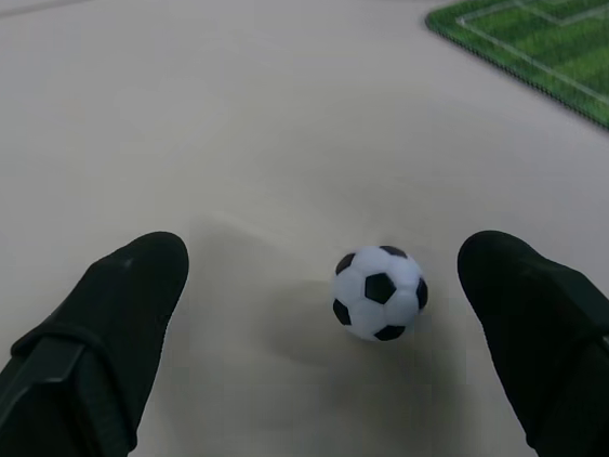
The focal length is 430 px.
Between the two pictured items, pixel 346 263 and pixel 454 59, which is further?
pixel 454 59

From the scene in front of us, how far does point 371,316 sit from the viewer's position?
0.092 m

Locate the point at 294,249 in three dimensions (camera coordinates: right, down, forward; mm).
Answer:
(-3, 6, 117)

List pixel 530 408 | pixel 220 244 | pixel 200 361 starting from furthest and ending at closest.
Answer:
1. pixel 220 244
2. pixel 200 361
3. pixel 530 408

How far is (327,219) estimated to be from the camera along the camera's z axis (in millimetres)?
123

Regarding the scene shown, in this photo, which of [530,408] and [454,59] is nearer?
[530,408]

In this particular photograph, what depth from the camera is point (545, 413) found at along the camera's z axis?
2.73 inches

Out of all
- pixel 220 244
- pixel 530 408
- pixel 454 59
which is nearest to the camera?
pixel 530 408

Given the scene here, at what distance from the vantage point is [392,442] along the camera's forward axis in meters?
0.087

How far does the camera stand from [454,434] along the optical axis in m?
0.086

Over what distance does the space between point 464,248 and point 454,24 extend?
0.156 metres

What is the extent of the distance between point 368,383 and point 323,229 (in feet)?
0.144

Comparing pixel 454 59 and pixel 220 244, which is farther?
pixel 454 59

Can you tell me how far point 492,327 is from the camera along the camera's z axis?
0.086 metres

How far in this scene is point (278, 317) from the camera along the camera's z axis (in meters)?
0.105

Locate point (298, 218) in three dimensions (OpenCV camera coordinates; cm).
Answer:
(-0.2, -0.3, 12.3)

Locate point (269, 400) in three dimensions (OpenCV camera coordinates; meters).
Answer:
(-0.007, 0.037, 0.092)

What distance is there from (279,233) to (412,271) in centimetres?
4.1

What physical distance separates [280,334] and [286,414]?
1.9 centimetres

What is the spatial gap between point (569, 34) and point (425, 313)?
6.95 inches

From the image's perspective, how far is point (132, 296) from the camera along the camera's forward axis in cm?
7.2

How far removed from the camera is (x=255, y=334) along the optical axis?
0.101 meters

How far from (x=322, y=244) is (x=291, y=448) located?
0.171 feet
